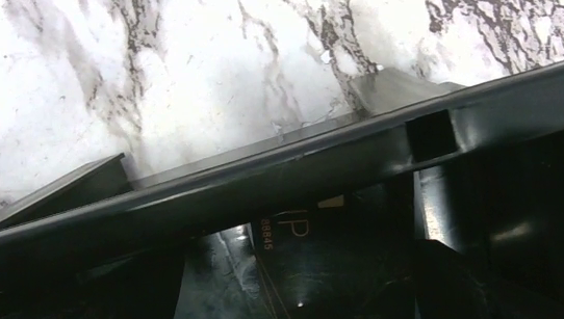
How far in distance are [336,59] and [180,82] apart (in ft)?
0.165

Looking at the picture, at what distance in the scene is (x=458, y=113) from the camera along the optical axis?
0.068 metres

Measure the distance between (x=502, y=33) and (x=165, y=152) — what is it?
0.376 ft

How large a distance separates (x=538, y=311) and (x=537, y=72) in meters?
0.045

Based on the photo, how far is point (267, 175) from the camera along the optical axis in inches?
2.81

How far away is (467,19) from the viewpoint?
13.8 centimetres

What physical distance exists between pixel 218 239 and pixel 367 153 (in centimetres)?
10.1

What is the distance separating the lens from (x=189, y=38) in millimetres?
146

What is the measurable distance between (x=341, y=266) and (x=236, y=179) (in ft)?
0.292

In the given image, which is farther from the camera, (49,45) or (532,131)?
(49,45)

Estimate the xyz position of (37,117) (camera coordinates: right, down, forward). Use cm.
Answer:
(-8.0, -1.3, 15.5)

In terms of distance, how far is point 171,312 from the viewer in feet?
0.443

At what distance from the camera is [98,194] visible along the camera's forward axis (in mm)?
132

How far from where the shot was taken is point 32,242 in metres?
0.077

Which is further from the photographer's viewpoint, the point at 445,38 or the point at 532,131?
the point at 445,38

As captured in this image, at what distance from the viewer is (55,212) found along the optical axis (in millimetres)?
108

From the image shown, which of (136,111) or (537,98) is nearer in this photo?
(537,98)

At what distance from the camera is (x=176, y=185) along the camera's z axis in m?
0.074

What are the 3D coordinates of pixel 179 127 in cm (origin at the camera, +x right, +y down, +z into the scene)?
(-3.3, -1.0, 15.3)

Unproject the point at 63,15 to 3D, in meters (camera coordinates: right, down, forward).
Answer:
(-0.066, -0.044, 0.147)

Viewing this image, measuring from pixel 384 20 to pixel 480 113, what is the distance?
8.1cm
